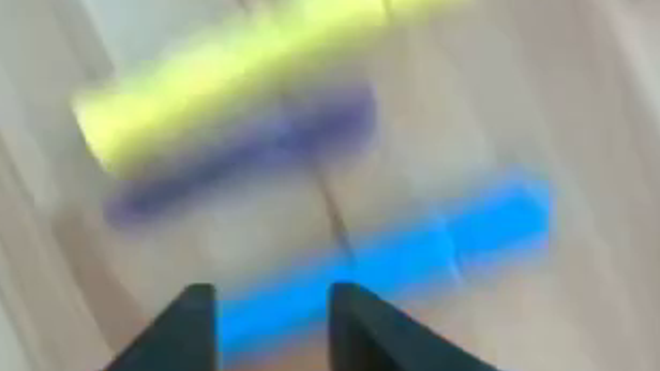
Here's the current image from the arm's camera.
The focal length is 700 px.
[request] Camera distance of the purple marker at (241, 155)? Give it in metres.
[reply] Estimated at 0.22 metres.
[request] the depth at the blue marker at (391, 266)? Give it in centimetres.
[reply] Roughly 21 centimetres from the viewpoint.
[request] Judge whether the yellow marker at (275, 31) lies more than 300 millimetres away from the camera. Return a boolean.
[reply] false
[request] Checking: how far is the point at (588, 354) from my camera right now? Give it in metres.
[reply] Looks like 0.22 metres.
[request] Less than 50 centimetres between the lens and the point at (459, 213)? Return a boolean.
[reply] true
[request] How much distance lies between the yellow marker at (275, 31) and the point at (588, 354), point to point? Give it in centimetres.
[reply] Estimated: 13 centimetres.
